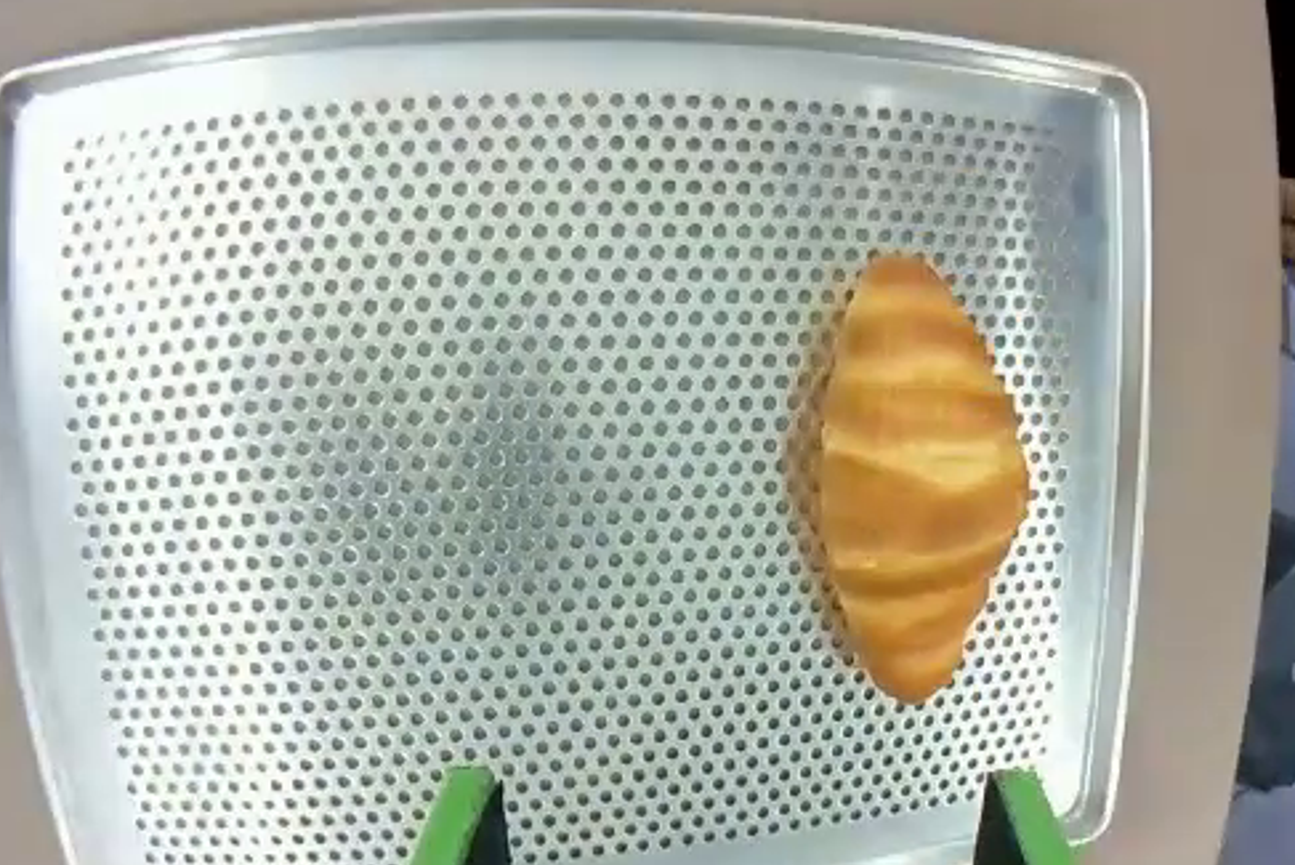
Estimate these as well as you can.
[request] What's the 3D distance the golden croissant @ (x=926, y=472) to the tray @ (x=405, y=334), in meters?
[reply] 0.163 meters
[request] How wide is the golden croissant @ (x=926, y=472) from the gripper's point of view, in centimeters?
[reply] 6.5 centimeters
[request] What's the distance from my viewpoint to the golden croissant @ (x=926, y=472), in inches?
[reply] 11.0 inches
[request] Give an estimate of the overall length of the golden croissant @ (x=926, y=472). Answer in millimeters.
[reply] 141 millimeters
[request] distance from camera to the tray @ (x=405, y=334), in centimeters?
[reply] 27.9 centimeters
